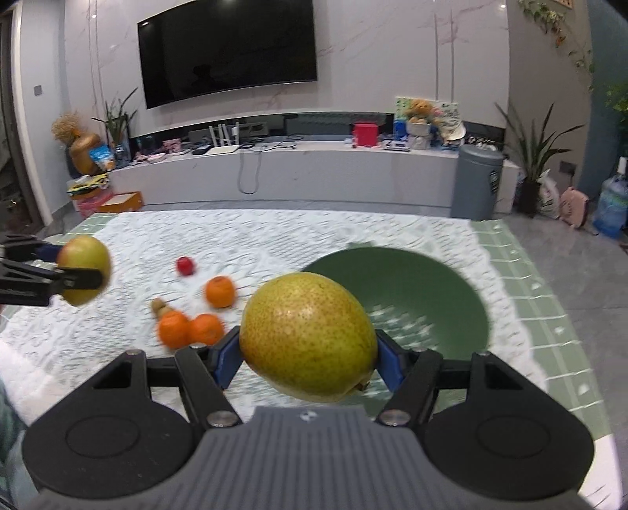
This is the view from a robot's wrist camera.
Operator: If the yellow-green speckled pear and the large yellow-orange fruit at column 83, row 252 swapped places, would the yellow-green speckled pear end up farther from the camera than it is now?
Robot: yes
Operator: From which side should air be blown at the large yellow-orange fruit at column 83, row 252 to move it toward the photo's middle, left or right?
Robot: left
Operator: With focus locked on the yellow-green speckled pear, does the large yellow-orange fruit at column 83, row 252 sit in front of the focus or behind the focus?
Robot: behind the focus
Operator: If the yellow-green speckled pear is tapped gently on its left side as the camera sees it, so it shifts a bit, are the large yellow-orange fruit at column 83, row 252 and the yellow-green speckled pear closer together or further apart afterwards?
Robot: further apart
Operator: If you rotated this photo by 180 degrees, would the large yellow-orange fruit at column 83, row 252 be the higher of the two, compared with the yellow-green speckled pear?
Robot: no
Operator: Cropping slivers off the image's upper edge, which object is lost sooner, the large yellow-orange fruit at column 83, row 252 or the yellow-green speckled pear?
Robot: the large yellow-orange fruit
